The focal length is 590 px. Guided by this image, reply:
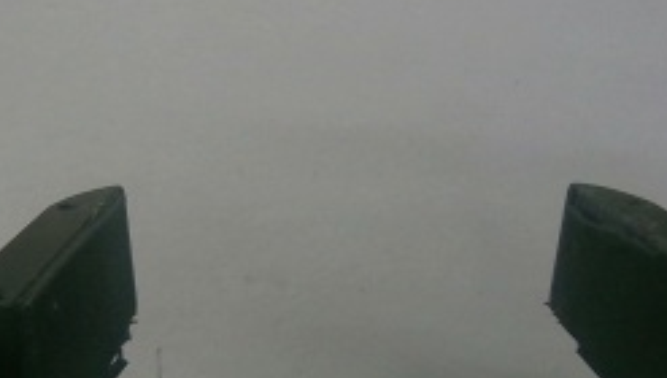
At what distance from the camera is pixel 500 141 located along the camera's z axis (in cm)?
17.8

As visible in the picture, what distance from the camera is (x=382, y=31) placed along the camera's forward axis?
0.21 meters

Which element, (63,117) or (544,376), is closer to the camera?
(544,376)

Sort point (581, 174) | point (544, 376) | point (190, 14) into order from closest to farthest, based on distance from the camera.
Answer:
point (544, 376)
point (581, 174)
point (190, 14)

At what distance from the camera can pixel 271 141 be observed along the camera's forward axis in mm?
178

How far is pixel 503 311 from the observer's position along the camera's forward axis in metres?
0.15

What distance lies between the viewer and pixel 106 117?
0.18m

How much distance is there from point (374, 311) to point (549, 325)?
4.3 centimetres

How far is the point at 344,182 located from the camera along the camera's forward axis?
0.17 meters

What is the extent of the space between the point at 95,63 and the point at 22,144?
1.52 inches

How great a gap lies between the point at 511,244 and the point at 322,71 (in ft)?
0.27

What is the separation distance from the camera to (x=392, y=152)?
0.17m

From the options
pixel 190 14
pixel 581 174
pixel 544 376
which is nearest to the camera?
pixel 544 376

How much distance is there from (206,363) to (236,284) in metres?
0.02

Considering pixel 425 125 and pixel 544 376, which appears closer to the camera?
pixel 544 376

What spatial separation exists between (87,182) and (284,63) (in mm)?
74

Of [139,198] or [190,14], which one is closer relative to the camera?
[139,198]

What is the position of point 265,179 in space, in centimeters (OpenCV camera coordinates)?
(-2.0, -0.3, 16.9)

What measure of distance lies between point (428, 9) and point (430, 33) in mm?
13

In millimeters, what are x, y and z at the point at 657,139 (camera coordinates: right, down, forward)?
(95, -14, 179)

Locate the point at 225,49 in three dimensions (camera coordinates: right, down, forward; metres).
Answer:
(-0.037, -0.047, 0.200)

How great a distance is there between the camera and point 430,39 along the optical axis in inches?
8.02

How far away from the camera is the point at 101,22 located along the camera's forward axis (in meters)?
0.21
